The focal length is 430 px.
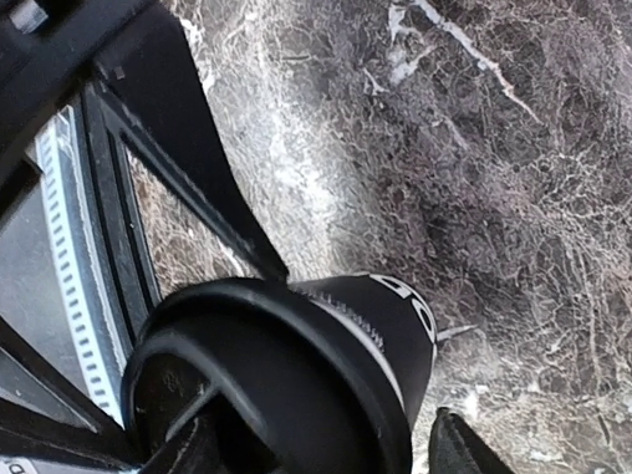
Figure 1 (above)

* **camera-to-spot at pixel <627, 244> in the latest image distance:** 149 millimetres
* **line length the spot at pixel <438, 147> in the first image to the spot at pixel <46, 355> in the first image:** 386 millimetres
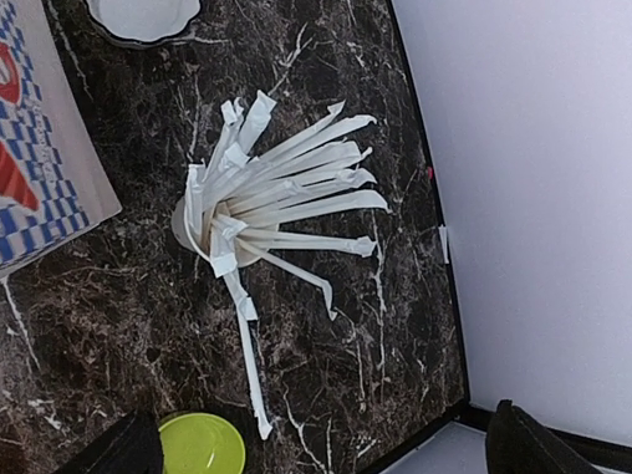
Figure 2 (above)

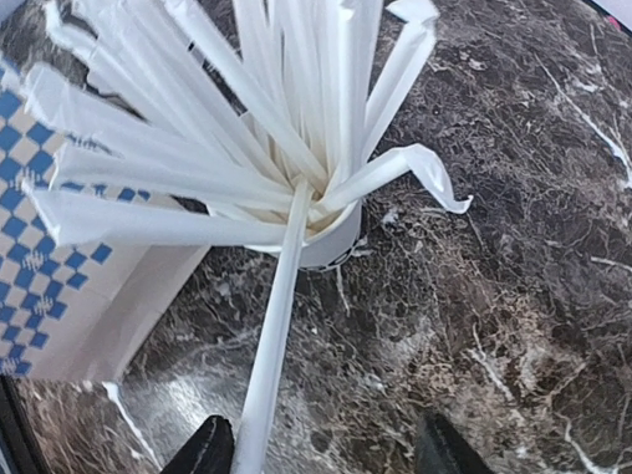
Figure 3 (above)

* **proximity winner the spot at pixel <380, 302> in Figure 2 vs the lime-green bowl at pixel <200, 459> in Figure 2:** the lime-green bowl at pixel <200, 459> in Figure 2
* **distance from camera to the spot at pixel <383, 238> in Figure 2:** 596 millimetres
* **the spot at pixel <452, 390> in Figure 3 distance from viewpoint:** 269 millimetres
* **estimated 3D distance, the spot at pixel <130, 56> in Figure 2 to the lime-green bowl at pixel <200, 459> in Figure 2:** 454 millimetres
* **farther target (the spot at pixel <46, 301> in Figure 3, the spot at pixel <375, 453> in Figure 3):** the spot at pixel <375, 453> in Figure 3
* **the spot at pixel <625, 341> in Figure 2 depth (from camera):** 465 millimetres
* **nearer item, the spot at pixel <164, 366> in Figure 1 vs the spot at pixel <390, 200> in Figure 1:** the spot at pixel <164, 366> in Figure 1
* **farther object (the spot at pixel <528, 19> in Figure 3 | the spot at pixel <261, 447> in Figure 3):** the spot at pixel <528, 19> in Figure 3
